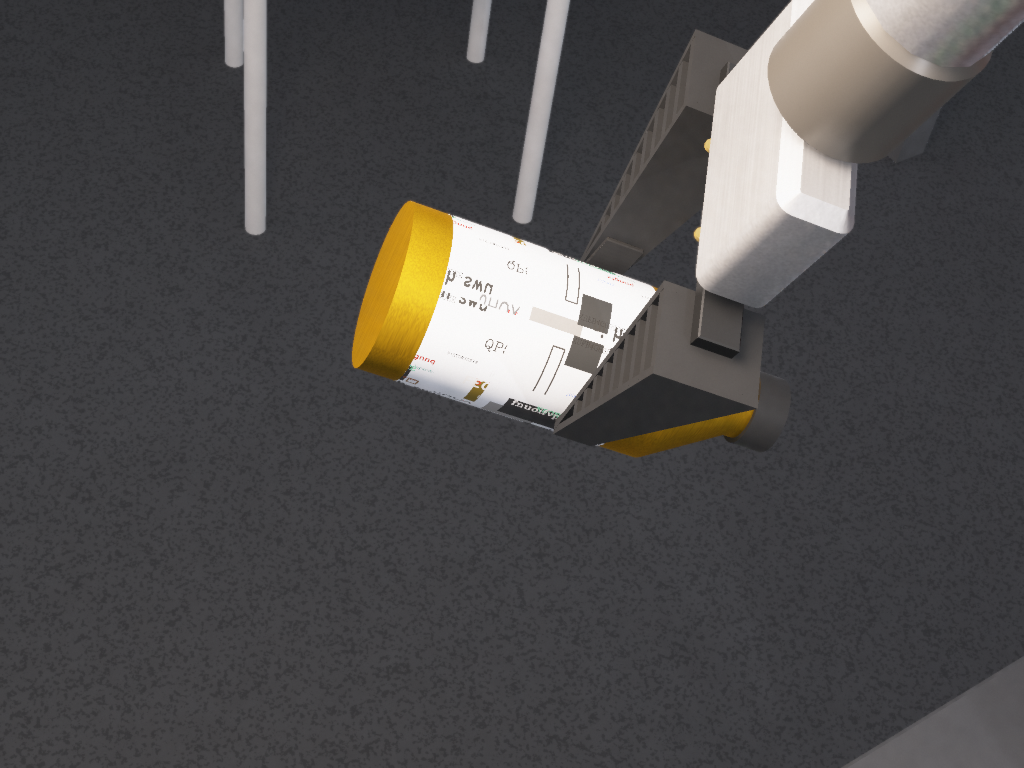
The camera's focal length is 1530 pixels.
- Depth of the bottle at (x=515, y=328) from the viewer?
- Around 0.53 metres.
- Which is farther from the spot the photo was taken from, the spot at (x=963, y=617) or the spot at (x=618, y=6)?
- The spot at (x=618, y=6) is further.
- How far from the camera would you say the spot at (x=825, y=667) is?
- About 1.75 metres from the camera.
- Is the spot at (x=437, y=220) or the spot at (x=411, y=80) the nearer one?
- That would be the spot at (x=437, y=220).
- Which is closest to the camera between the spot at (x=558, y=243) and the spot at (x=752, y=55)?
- The spot at (x=752, y=55) is closer.
